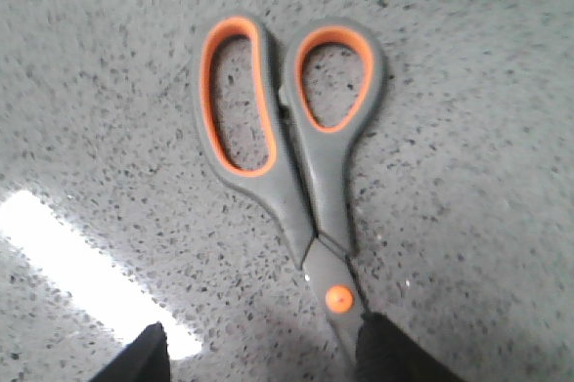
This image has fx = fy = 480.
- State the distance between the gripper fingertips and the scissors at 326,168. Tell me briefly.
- 3 inches from the fingertips.
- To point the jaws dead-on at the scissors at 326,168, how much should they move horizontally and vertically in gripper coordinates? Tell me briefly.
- Shift 1 inch right and 1 inch up.
